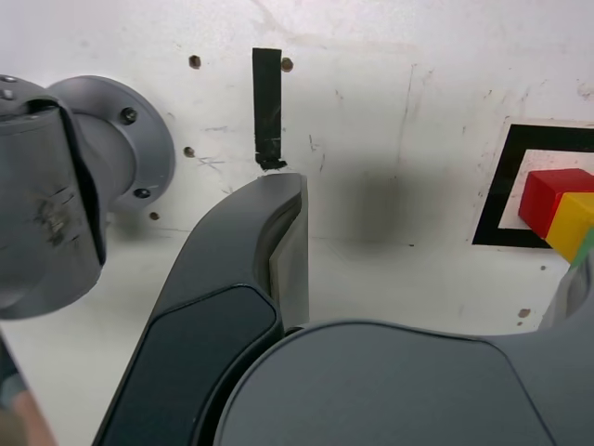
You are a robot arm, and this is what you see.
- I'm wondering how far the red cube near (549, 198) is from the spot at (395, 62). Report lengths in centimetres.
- 14.8 cm
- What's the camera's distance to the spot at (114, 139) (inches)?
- 9.9 in
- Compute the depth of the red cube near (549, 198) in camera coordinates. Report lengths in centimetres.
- 25.9 cm
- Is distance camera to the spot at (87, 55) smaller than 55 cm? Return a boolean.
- true
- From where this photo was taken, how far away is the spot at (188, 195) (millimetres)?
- 301 mm
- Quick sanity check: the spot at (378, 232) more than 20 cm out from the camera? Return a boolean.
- true
